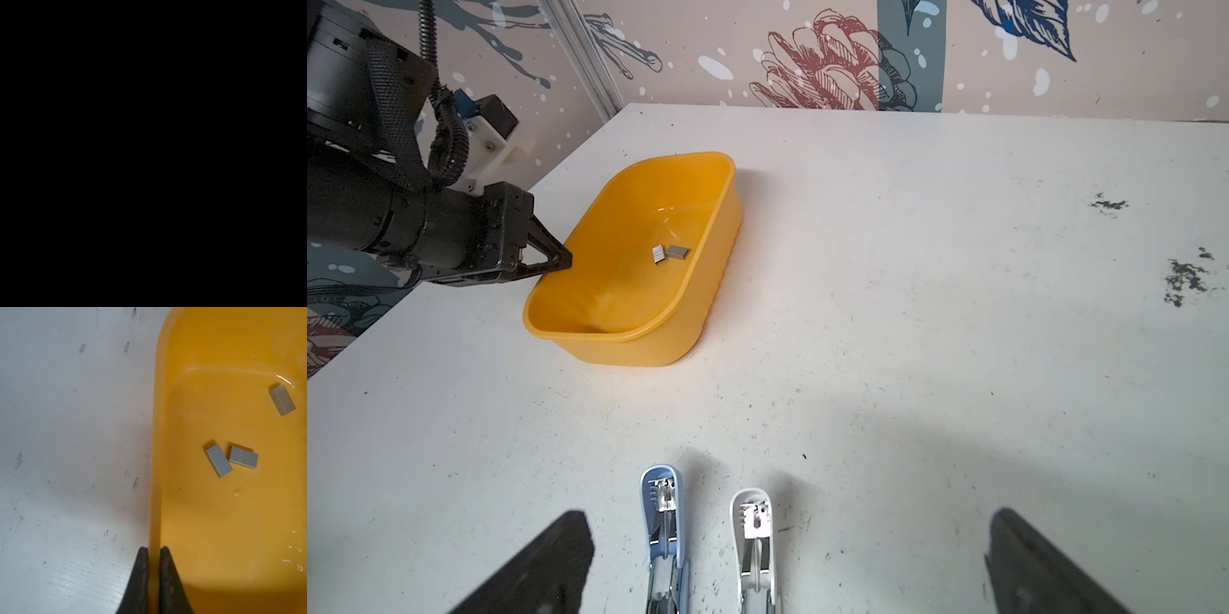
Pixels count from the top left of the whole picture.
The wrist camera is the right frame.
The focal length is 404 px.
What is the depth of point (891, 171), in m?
0.478
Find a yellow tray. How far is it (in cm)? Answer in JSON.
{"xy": [639, 348], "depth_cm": 33.9}
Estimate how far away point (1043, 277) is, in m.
0.345
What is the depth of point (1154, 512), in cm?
23.3
